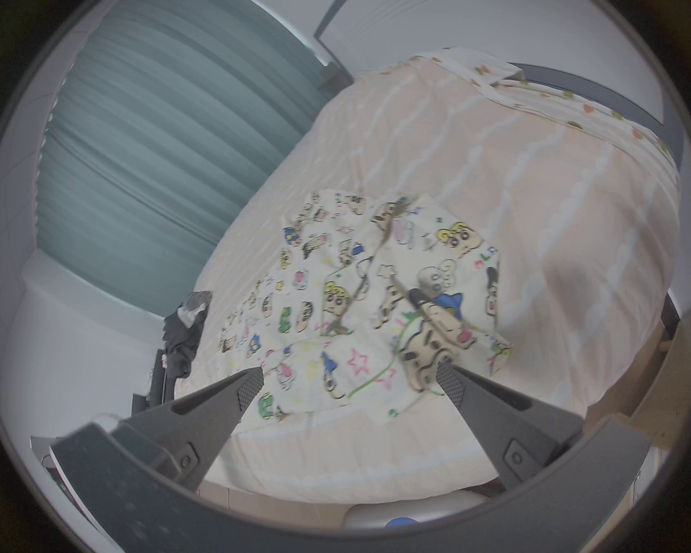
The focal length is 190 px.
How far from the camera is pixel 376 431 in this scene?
5.99 inches

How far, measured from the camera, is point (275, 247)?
1.578 ft

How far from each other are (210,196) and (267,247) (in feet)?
4.297

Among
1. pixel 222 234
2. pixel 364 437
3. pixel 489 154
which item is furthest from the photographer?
pixel 222 234

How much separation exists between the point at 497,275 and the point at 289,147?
1.625m

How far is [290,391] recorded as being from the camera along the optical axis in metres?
0.224

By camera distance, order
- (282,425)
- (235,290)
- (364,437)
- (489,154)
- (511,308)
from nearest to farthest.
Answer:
(511,308) → (364,437) → (489,154) → (282,425) → (235,290)

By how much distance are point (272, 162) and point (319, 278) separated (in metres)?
1.478

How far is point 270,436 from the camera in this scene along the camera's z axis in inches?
8.84

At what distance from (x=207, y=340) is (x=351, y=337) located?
0.696 m

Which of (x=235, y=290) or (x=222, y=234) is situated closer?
(x=235, y=290)

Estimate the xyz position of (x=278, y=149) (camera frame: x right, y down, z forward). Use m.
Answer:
(-0.523, -1.002, 1.241)

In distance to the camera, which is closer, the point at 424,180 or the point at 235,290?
the point at 424,180

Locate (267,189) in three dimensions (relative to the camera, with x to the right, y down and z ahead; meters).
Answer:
(-0.416, -0.473, 0.906)

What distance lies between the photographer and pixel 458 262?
0.549 feet

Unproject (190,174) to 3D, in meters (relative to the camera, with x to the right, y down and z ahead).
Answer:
(-1.221, -0.809, 1.088)

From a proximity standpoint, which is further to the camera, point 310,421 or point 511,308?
point 310,421

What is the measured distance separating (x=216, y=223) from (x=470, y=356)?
6.240 feet

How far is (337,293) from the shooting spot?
0.790ft

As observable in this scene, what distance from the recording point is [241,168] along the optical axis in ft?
4.043

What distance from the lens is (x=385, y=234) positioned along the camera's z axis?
0.242 m

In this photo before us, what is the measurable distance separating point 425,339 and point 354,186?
29.1 centimetres

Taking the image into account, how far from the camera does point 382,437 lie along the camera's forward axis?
0.146m
